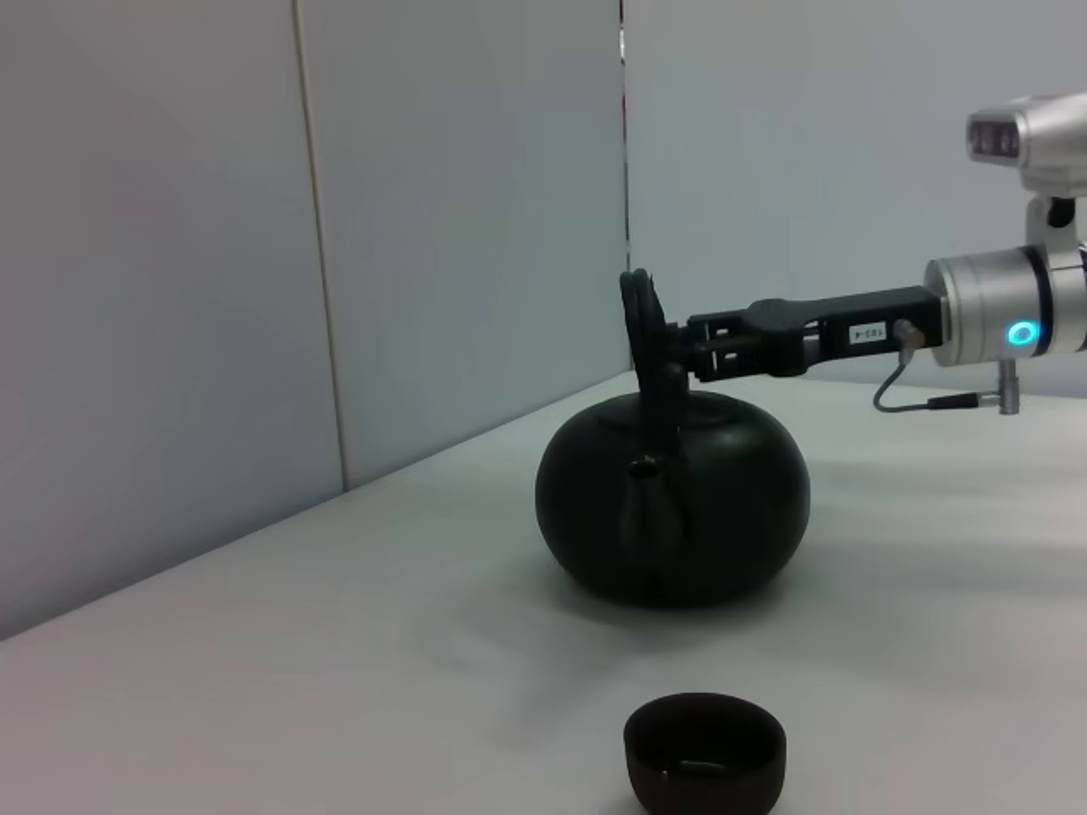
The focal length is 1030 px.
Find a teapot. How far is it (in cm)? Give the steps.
Pixel: (673, 491)
Edge pixels: (554, 554), (730, 397)
Apparent span = √((730 - 554)² + (554 - 397)²) = 236 px
True span ≈ 11.4 cm
Distance from the camera = focal length × true span / apparent span = 1030 × 11.4 / 236 = 49.8 cm
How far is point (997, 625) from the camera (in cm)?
45.6
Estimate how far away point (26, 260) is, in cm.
49.9
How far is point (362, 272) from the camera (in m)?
0.692
